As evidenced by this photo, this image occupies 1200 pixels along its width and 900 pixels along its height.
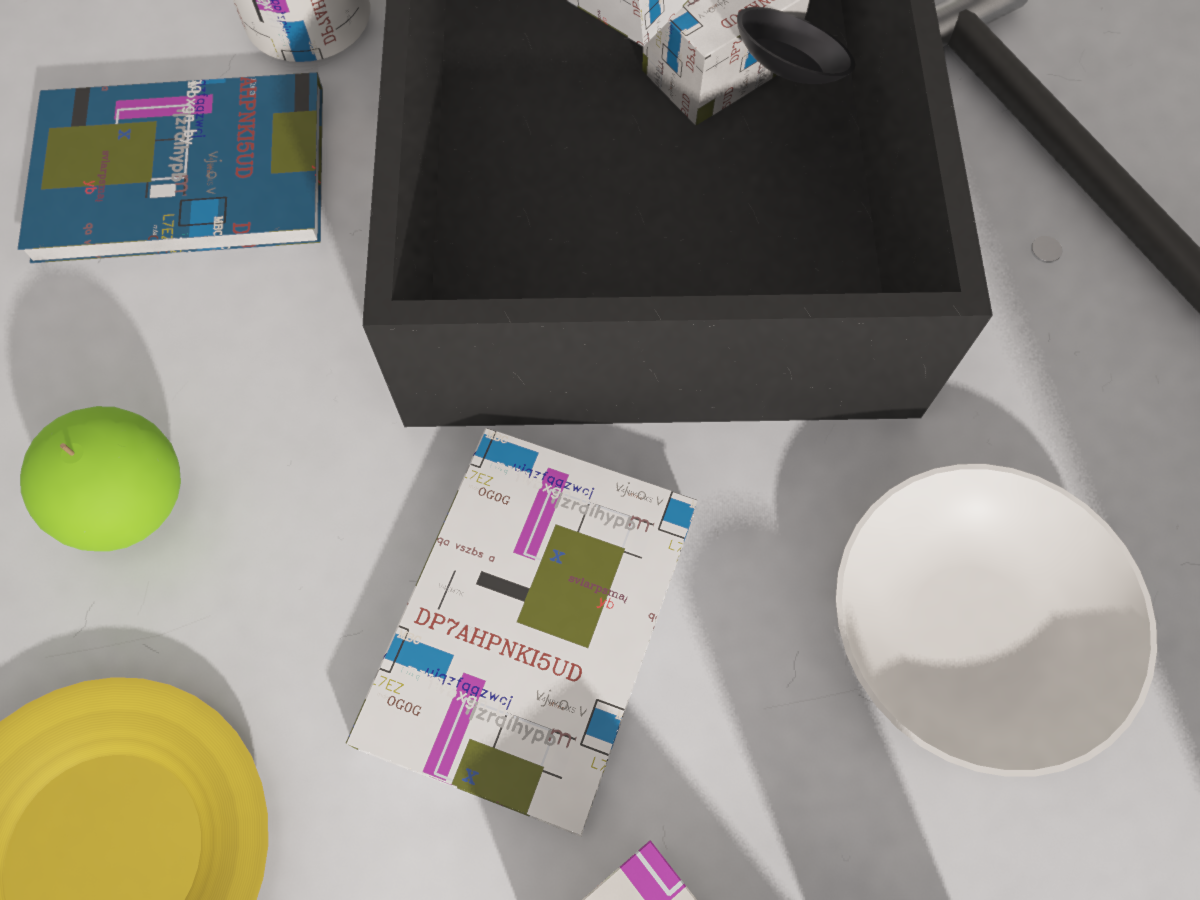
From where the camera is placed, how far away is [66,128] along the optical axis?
67.2 cm

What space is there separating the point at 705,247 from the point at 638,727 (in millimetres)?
294

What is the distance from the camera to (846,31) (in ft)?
2.361

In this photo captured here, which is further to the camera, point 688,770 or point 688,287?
point 688,287

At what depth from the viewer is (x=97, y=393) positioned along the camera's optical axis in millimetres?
619

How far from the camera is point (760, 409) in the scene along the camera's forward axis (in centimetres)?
59.9

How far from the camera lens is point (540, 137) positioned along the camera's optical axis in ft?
2.255

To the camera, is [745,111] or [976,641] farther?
[745,111]

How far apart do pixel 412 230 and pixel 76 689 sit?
0.293 metres

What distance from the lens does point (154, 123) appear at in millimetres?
674

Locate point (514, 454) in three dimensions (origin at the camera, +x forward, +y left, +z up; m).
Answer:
(0.580, 0.047, -0.002)

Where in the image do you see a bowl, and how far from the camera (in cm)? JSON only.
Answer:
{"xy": [793, 46], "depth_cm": 64.8}

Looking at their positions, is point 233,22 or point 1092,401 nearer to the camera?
point 1092,401

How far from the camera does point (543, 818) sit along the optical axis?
508 millimetres

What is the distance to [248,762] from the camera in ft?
1.717

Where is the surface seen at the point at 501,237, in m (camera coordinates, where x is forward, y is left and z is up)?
(0.658, 0.061, 0.132)

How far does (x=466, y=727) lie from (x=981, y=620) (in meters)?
0.277

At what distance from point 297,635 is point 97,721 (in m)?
0.105
